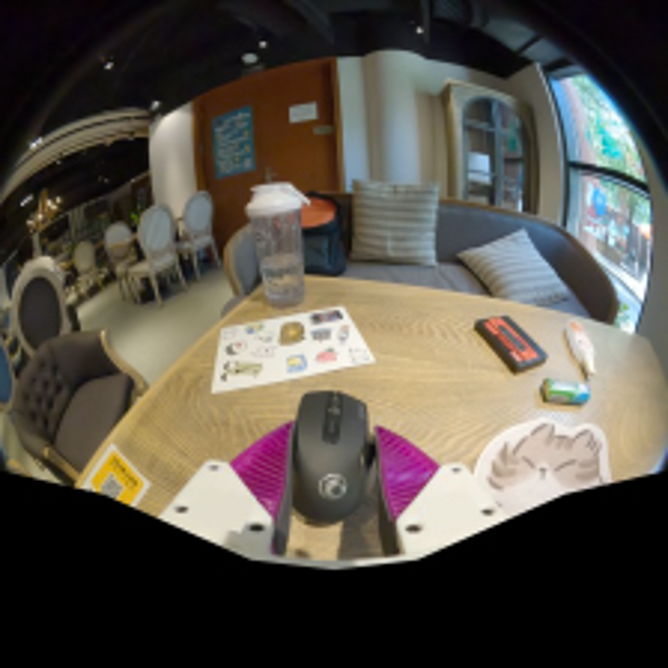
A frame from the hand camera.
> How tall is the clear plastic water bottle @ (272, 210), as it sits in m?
0.213m.
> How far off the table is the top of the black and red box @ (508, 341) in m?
0.016m.
